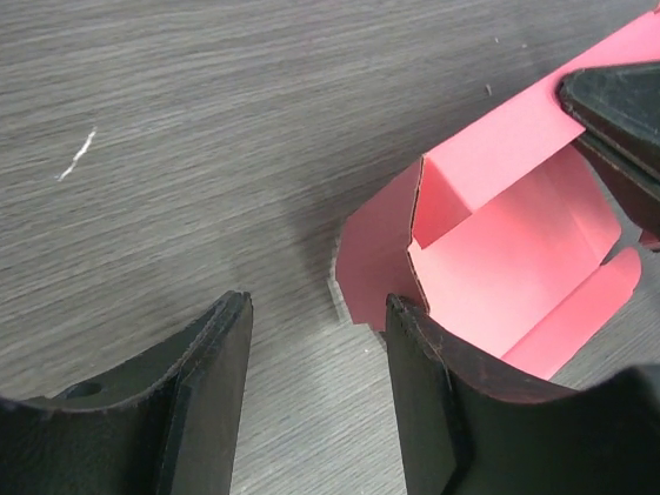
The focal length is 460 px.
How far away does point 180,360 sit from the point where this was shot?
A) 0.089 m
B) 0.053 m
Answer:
A
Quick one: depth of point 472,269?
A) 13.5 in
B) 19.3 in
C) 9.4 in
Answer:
C
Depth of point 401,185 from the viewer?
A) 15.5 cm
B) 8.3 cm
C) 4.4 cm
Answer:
A
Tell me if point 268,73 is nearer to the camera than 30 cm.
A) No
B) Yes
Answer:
B
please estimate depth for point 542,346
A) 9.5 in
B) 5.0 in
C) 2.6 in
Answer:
A
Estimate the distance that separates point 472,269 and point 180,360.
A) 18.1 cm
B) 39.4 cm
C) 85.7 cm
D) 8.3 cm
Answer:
A
